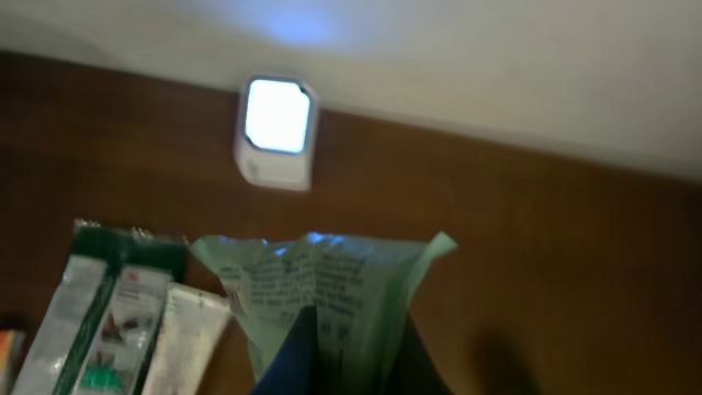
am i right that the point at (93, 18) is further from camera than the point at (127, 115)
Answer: No
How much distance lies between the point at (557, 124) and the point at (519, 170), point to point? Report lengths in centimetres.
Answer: 8.0 centimeters
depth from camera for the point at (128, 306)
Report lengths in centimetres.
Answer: 41.7 centimeters
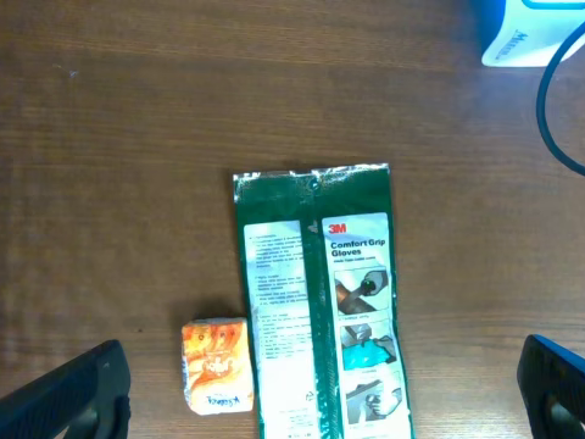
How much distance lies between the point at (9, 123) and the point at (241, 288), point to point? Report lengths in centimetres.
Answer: 24.8 centimeters
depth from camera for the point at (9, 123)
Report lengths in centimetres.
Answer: 36.5 centimeters
